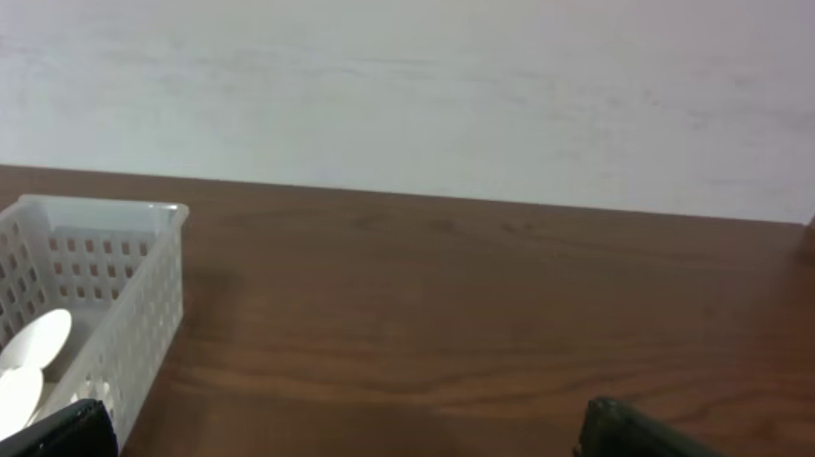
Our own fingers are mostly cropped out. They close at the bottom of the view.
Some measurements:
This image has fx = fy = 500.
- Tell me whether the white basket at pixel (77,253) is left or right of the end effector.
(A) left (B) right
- (A) left
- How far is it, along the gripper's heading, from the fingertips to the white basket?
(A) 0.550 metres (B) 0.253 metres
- (B) 0.253 metres
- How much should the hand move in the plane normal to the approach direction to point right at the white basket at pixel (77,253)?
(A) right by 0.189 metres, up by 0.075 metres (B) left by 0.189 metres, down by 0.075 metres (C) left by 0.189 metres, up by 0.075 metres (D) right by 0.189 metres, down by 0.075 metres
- (B) left by 0.189 metres, down by 0.075 metres
